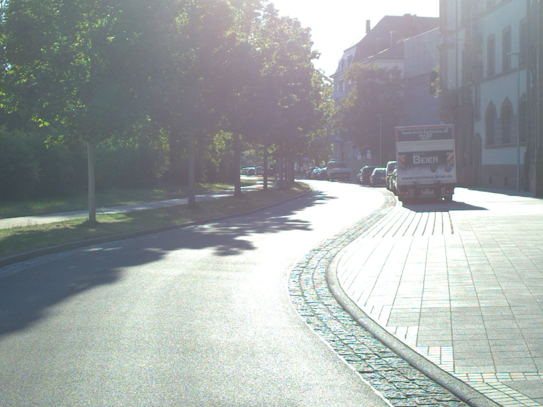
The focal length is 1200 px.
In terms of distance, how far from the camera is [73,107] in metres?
25.9

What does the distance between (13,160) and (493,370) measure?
31.8m

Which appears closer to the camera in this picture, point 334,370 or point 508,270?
point 334,370

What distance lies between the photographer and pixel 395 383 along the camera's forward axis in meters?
8.54

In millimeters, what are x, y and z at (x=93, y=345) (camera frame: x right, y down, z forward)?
(-1475, 1170, 9886)

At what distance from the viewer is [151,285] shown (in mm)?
14479

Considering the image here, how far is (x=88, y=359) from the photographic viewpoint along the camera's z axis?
9.15m

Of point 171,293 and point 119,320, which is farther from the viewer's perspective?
point 171,293

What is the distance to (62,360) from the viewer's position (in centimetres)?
916

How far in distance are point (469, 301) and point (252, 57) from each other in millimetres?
24300

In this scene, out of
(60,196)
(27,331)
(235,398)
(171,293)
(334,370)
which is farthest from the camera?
(60,196)

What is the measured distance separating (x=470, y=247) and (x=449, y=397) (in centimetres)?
1213

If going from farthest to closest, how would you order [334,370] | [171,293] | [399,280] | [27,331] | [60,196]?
[60,196]
[399,280]
[171,293]
[27,331]
[334,370]

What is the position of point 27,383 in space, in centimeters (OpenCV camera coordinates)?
(-170, 124, 829)

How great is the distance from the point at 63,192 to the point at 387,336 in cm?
3438

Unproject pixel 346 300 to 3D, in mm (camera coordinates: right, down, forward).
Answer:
(840, 1084, 13509)

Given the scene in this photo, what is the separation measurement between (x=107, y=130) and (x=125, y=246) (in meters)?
5.77

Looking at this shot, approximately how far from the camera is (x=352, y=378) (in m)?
8.60

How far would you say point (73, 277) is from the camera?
15671 mm

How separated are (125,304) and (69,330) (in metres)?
1.88

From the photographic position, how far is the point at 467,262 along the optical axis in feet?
56.3

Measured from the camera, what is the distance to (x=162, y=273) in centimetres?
1595
